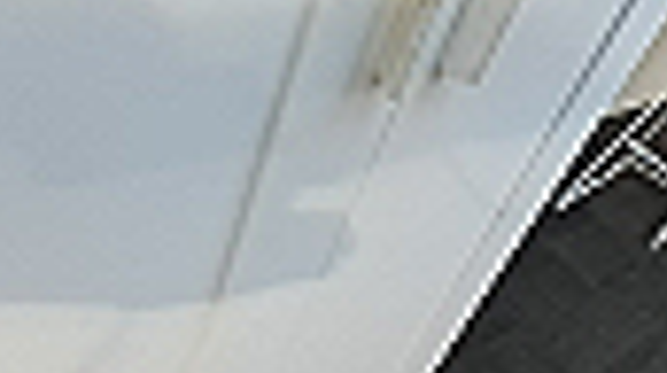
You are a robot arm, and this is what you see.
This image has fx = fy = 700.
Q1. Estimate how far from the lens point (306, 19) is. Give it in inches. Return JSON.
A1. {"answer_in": 16}

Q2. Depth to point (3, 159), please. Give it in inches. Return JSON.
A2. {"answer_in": 14}

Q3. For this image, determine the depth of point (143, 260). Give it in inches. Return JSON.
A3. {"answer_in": 18}

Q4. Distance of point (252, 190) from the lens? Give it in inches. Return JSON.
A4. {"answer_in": 19}

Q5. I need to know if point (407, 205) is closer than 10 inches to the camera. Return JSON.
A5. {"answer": false}

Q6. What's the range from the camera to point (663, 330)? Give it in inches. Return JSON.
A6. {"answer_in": 70}

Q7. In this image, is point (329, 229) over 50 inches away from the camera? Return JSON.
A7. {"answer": false}

